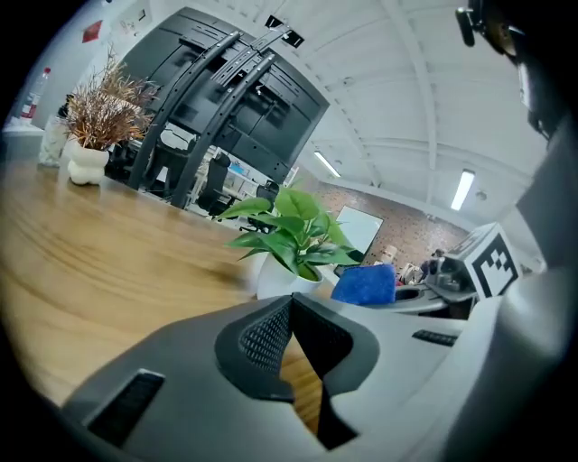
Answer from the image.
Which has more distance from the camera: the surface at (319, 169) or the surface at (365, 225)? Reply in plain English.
The surface at (319, 169) is farther.
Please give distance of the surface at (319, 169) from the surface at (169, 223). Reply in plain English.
Straight line: 14.8 feet.
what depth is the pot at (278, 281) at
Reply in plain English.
About 0.6 feet.
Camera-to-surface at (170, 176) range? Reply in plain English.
Maybe 3.6 feet.
